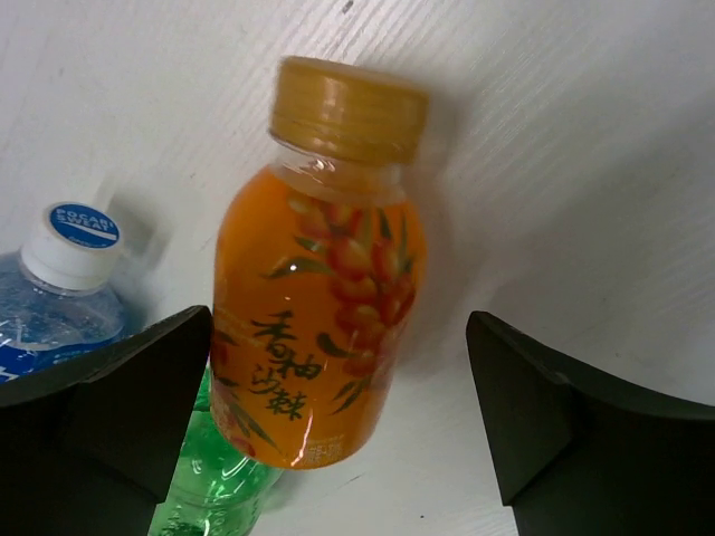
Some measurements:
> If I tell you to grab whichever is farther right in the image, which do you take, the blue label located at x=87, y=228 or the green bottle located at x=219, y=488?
The green bottle
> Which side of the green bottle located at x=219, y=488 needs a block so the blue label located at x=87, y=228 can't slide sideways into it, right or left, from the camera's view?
Left
